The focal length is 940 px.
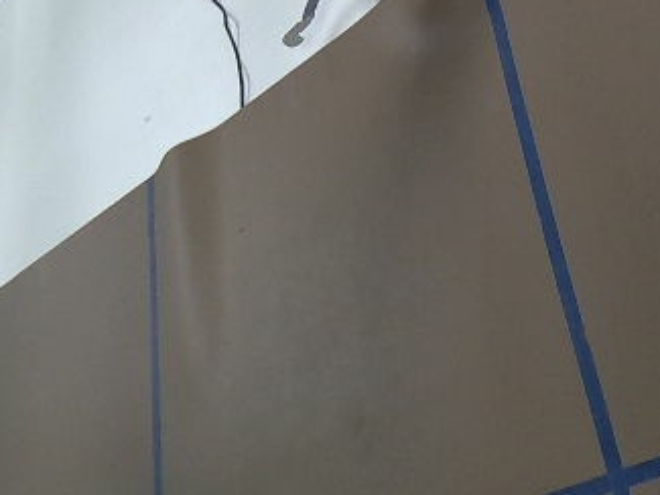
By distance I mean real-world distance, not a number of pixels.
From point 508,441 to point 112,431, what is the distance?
1.385 feet

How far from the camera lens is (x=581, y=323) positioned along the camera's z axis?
20.50 inches

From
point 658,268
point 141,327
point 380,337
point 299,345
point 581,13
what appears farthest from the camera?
point 141,327

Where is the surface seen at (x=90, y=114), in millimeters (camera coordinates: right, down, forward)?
(-309, -174, 1269)

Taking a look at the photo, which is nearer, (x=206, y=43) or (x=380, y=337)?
(x=380, y=337)

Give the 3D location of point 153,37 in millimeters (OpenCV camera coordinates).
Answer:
(-218, -262, 1203)

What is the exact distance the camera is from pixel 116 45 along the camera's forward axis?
126.9 centimetres

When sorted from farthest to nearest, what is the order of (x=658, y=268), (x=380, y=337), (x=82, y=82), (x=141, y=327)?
(x=82, y=82) > (x=141, y=327) > (x=380, y=337) > (x=658, y=268)

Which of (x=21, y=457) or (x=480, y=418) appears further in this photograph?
(x=21, y=457)

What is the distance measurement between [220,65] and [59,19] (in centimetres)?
45.6

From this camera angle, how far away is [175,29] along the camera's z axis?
1.170 m

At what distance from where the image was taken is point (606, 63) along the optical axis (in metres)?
0.553

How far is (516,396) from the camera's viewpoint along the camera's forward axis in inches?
21.31

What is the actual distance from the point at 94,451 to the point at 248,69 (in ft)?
1.396

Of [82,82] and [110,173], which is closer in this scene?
[110,173]

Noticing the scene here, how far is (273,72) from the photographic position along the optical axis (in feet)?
3.267

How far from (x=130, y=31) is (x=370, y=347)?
76.1 centimetres

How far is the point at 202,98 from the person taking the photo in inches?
42.61

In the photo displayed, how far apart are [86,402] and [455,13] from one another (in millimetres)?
488

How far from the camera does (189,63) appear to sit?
1.125 m

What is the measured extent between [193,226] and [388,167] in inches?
9.01

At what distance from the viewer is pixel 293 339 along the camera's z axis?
698 mm

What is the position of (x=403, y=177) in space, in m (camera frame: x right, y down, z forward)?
(0.051, -0.049, 0.658)
